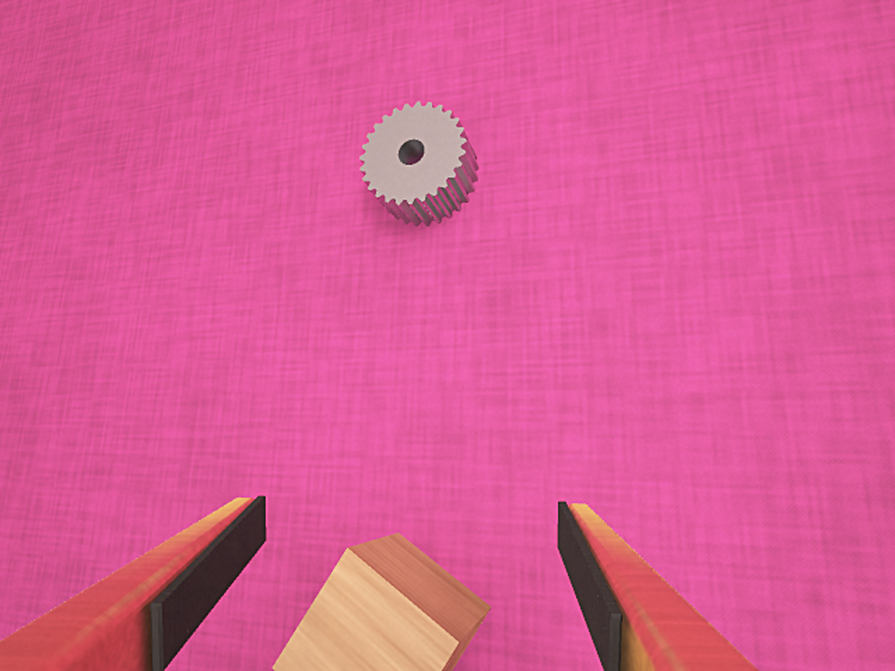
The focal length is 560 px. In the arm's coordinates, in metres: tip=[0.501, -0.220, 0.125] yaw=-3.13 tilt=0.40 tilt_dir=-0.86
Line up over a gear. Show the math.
Gear: at (431, 176)
Going straight down, the gripper lands at: (508, 495)
Error right in the picture ≈ -0.028 m
Error up in the picture ≈ 0.129 m
Picture right, in the arm's axes = (cos(yaw), sin(yaw)) = (cos(-3.13), sin(-3.13)) = (-1.000, -0.012)
Picture up, in the arm's axes = (-sin(yaw), cos(yaw)) = (0.012, -1.000)
Move = error right × picture right + error up × picture up = -0.028 × (-1.000, -0.012) + 0.129 × (0.012, -1.000) = (0.030, -0.129) m
Target = tip + move = (0.501, -0.220) + (0.030, -0.129) = (0.531, -0.349) m
Length of the move = √(0.030² + (-0.129)²) = 0.132 m
Lined up before the move (within 0.02 m)? 0.132 ≥ 0.02, so no
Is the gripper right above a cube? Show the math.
Cube: at (385, 614)
Going straight down, the gripper lands at: (508, 495)
Error right in the picture ≈ -0.031 m
Error up in the picture ≈ -0.036 m
Picture right, in the arm's axes = (cos(yaw), sin(yaw)) = (cos(-3.13), sin(-3.13)) = (-1.000, -0.012)
Picture up, in the arm's axes = (-sin(yaw), cos(yaw)) = (0.012, -1.000)
Move = error right × picture right + error up × picture up = -0.031 × (-1.000, -0.012) + (-0.036) × (0.012, -1.000) = (0.031, 0.036) m
Target = tip + move = (0.501, -0.220) + (0.031, 0.036) = (0.532, -0.184) m
Length of the move = √(0.031² + 0.036²) = 0.048 m
Lined up (within 0.02 m)? 0.048 ≥ 0.02, so no
